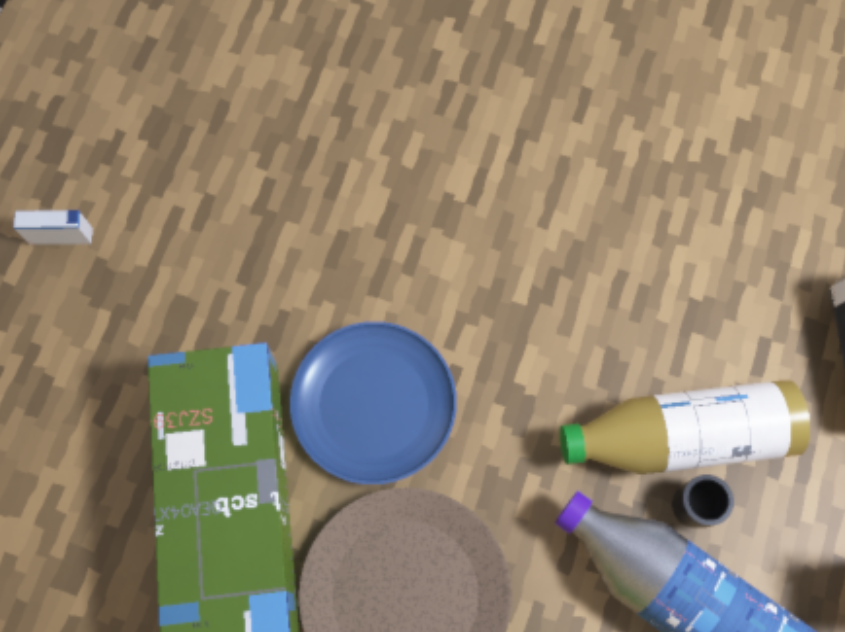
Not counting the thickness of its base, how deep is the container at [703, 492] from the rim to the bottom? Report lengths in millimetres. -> 36
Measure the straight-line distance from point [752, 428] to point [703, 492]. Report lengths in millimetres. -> 72
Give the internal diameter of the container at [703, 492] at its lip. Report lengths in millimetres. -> 30
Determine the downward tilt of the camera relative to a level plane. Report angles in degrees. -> 73
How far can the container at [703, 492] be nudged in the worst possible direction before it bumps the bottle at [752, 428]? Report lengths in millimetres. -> 7
